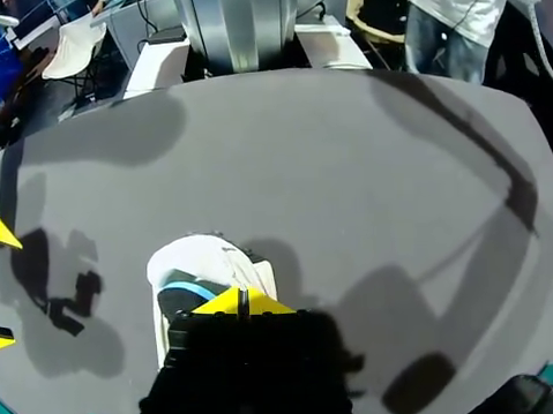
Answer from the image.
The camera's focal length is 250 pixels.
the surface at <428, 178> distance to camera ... 270 mm.
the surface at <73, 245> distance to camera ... 235 mm.
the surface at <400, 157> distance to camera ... 281 mm.
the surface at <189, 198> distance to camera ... 260 mm.
